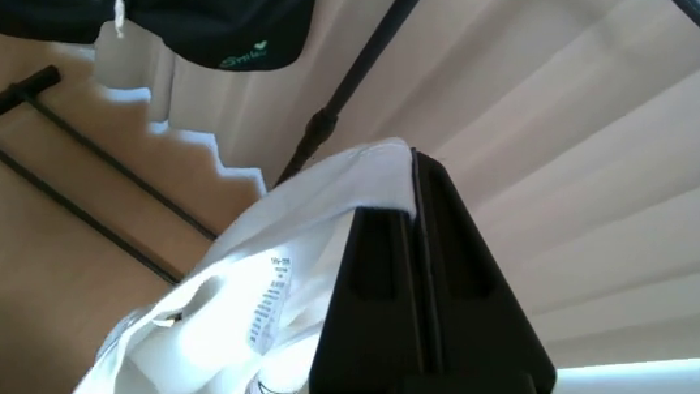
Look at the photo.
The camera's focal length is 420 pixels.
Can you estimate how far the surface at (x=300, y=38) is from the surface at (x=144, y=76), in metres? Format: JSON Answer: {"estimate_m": 0.61}
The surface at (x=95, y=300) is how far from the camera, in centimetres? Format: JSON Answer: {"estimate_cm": 113}
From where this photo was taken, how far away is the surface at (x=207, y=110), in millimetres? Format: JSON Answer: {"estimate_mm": 1261}
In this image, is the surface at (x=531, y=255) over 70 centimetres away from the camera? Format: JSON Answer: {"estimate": true}
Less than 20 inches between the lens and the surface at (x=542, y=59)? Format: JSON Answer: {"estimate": false}
